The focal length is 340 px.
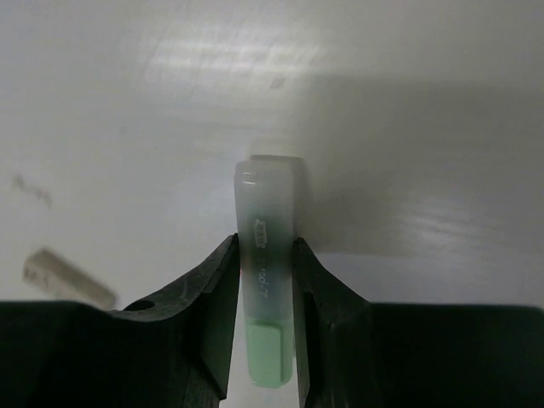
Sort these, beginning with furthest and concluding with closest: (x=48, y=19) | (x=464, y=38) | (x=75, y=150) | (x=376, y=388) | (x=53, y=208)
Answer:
(x=53, y=208)
(x=75, y=150)
(x=48, y=19)
(x=464, y=38)
(x=376, y=388)

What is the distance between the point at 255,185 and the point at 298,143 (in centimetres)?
2.3

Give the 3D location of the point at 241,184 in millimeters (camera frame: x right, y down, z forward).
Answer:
(-12, -8, 130)

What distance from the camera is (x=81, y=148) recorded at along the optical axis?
0.512 feet

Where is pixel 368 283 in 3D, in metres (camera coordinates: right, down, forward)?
(0.043, 0.035, 0.148)

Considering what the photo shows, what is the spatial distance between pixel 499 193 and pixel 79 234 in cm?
19.9

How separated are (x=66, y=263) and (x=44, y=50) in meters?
0.120

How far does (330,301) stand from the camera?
7.8cm

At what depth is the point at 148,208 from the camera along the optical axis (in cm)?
16.2

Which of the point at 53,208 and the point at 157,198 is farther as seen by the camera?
the point at 53,208

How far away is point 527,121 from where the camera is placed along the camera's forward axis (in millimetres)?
102

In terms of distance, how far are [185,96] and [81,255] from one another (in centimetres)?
12.1

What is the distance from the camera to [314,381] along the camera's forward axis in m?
0.064

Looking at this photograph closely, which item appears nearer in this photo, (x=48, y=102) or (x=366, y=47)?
(x=366, y=47)

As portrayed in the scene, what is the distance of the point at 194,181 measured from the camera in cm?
14.8

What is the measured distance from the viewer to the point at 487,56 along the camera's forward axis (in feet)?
0.320

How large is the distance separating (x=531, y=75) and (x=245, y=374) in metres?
0.202

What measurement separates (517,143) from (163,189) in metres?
0.139

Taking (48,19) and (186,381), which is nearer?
(186,381)

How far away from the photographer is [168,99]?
0.133 metres

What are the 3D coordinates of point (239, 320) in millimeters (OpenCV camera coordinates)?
(-18, 62, 181)

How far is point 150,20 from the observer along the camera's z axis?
0.393 feet

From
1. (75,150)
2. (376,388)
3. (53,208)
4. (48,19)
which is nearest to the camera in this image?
(376,388)
